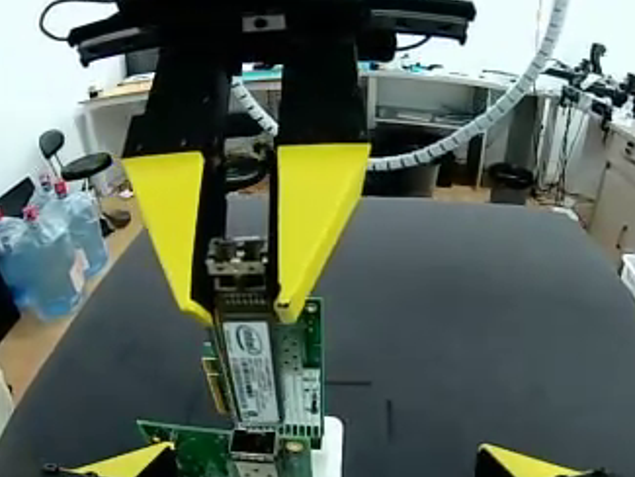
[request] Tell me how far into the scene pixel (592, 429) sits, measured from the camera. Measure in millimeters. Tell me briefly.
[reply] The depth at pixel (592, 429) is 268mm.
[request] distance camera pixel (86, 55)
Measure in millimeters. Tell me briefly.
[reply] The distance from the camera to pixel (86, 55) is 144mm.
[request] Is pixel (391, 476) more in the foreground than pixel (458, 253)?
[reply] yes
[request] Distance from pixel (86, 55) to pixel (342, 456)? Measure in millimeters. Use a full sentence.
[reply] The direct distance between pixel (342, 456) and pixel (86, 55) works out to 294mm.
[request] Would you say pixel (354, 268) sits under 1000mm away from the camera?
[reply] yes
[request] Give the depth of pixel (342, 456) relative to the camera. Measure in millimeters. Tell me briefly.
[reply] Pixel (342, 456) has a depth from the camera of 269mm.
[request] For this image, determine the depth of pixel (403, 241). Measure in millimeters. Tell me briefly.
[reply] The camera sees pixel (403, 241) at a depth of 533mm.
